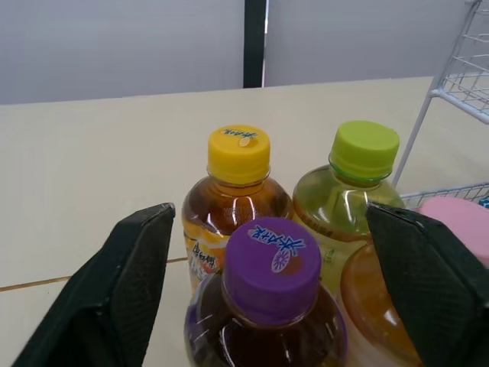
Tell me how wide the cap @ (272, 267) is. Tell me briefly. Roughly 2.6 centimetres.
If I'm looking through this camera, how far away is the purple-capped bottle? Tell me briefly. About 7.9 centimetres from the camera.
From this vantage point, how far off is the cap @ (272, 267)? Tell me briefly. It's 7.9 centimetres away.
how far is it the purple-capped bottle @ (260, 313) to the cap @ (272, 267)
Tell me briefly. Estimated: 1.2 centimetres.
